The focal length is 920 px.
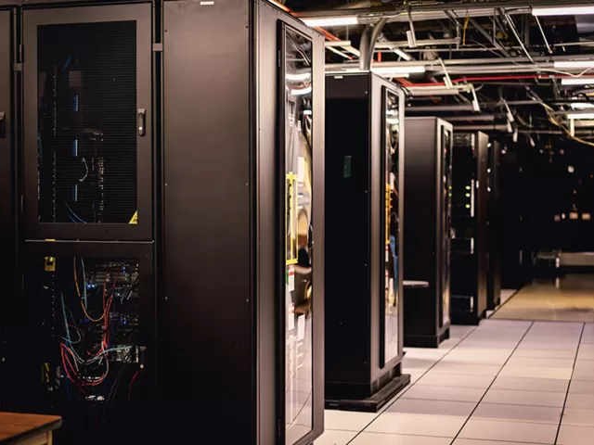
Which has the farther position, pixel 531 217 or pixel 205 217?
pixel 531 217

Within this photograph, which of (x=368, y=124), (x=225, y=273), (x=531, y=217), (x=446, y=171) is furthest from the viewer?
(x=531, y=217)

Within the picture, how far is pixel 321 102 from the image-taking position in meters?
5.25

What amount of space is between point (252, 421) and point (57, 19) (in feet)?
7.03

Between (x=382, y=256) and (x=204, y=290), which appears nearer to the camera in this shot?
(x=204, y=290)

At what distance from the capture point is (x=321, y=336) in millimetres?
5259

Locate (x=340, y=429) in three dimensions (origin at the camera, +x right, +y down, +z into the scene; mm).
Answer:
(282, 1355, 6003)

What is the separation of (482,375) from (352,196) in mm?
2416

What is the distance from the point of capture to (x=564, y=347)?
32.2 ft

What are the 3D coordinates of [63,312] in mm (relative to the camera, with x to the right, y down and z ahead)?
(-1155, 448, 4533)

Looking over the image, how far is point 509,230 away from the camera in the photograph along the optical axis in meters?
16.8

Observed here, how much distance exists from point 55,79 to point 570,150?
64.1 feet

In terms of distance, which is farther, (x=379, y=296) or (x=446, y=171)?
(x=446, y=171)

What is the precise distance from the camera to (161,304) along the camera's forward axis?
437cm

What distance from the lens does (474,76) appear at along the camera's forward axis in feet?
39.1

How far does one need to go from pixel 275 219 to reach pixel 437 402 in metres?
3.01

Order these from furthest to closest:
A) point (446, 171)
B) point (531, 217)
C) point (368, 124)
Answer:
point (531, 217)
point (446, 171)
point (368, 124)

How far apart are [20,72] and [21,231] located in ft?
2.55

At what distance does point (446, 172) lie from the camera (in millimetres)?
10109

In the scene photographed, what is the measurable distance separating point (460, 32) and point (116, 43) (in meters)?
6.87

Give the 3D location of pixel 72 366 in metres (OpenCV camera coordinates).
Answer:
(-1.11, 0.71, 4.52)

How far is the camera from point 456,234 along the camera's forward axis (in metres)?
11.3

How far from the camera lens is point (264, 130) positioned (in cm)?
432
